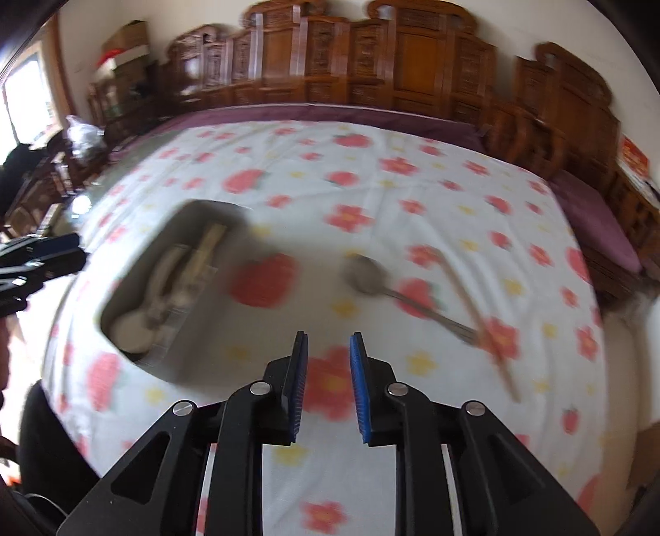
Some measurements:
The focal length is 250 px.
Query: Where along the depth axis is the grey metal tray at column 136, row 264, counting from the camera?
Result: about 24.0 cm
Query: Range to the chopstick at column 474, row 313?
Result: about 24.2 cm
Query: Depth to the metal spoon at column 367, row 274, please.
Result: about 26.5 cm
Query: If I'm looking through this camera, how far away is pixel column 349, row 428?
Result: about 18.6 cm
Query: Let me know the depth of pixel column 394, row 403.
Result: about 7.1 cm
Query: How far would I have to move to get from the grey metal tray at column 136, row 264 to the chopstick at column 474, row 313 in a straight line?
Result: about 39.2 cm
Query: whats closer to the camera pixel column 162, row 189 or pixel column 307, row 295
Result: pixel column 307, row 295
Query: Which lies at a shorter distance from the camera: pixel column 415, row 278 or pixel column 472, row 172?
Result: pixel column 415, row 278
